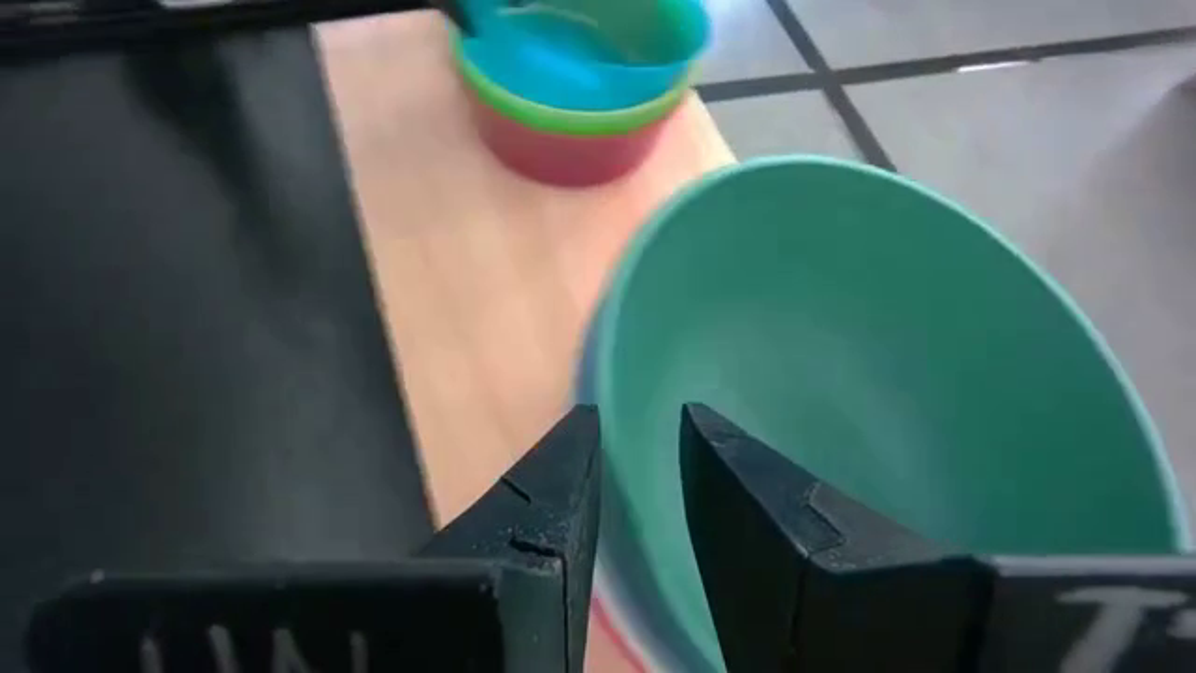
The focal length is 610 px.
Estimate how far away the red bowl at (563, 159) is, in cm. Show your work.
True size ≈ 8.5 cm
Edge pixels: (479, 132), (648, 152)
Size in the image = √((648 − 479)² + (152 − 132)²) = 170 px
Distance = focal length × true size / size in the image = 610 × 8.5 / 170 = 30.5 cm
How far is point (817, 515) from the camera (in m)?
0.068
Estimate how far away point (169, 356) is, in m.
0.390
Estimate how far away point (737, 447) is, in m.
0.087
